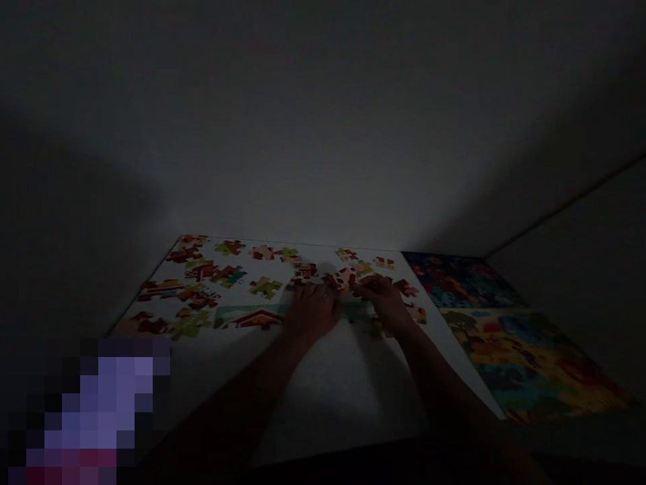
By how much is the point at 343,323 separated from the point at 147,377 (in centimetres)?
29.7

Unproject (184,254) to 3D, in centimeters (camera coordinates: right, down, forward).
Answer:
(-29.4, 3.5, 44.5)

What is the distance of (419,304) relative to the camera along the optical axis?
0.468 metres

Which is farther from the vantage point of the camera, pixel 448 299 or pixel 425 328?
pixel 448 299

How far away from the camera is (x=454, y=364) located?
36.4 centimetres

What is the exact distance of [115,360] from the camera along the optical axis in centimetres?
28.4

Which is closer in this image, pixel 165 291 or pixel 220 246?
pixel 165 291

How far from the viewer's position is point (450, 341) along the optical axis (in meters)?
0.405

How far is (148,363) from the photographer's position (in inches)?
11.30

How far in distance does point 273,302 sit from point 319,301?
88 mm

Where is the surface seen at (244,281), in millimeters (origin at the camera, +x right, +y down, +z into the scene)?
(-156, 103, 417)

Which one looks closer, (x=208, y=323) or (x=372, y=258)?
(x=208, y=323)

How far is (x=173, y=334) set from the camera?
31.3 cm

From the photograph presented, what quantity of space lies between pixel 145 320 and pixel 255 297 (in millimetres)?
164

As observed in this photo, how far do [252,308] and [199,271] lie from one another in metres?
0.150

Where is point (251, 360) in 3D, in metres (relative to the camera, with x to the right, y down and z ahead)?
(-0.096, 0.212, 0.282)

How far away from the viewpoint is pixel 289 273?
1.513ft

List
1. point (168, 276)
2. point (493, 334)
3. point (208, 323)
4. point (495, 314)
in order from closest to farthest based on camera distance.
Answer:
point (208, 323)
point (168, 276)
point (493, 334)
point (495, 314)

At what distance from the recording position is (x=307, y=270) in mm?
479

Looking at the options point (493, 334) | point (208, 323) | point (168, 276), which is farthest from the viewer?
point (493, 334)

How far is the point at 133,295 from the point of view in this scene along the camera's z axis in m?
0.348

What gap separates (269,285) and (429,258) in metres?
0.490

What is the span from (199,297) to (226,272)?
7.8cm
